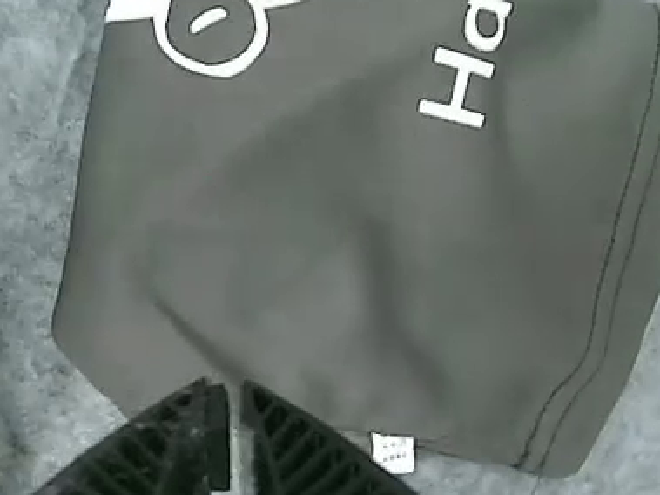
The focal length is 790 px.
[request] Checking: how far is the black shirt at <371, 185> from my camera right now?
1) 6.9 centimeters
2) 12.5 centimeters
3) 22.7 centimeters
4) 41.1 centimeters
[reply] 3
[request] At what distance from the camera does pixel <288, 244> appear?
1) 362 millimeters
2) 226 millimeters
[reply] 2
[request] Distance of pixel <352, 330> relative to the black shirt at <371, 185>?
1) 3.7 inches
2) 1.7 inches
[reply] 2
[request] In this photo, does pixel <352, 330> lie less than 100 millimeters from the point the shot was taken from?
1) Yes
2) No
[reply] 2
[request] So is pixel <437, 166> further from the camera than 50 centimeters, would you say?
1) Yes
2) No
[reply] 2
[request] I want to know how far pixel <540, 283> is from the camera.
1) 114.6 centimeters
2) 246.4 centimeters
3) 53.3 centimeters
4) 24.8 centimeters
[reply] 4
